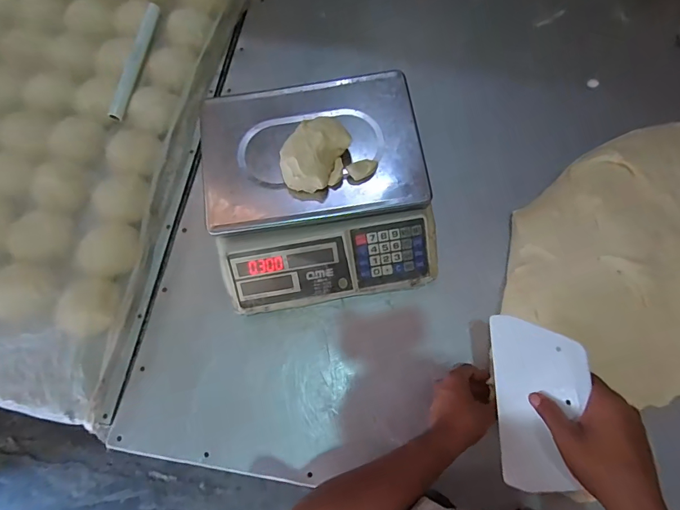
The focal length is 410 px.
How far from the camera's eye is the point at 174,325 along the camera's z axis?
0.64 m

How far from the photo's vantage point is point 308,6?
0.84m

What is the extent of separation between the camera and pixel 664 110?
78.5 centimetres

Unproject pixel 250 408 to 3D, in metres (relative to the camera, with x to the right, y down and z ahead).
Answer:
(-0.133, 0.228, 0.603)

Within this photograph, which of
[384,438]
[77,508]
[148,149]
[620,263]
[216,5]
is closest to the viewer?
[620,263]

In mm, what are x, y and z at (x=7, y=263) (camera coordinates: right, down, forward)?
(-496, 12, 605)

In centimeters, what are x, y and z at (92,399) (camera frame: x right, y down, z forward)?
(-36.0, 21.0, 58.9)

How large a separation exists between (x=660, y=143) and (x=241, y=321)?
68.7cm

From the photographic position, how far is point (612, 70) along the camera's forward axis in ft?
2.72

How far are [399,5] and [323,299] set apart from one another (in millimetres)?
641

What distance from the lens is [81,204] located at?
2.240 ft

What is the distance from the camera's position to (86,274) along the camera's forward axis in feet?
1.97

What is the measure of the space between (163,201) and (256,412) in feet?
1.21

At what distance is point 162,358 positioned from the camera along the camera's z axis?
2.045ft

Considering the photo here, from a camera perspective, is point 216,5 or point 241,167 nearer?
point 241,167

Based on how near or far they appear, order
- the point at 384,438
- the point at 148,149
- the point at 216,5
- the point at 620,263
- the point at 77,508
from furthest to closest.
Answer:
the point at 77,508 → the point at 216,5 → the point at 148,149 → the point at 384,438 → the point at 620,263

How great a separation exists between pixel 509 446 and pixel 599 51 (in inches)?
31.83

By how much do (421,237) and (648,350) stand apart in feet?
1.03

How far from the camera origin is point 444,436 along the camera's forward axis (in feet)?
1.57

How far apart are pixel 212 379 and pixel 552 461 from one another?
0.46 metres

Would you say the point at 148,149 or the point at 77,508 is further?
the point at 77,508

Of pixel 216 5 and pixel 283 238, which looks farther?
pixel 216 5

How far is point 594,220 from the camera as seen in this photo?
55.7 cm
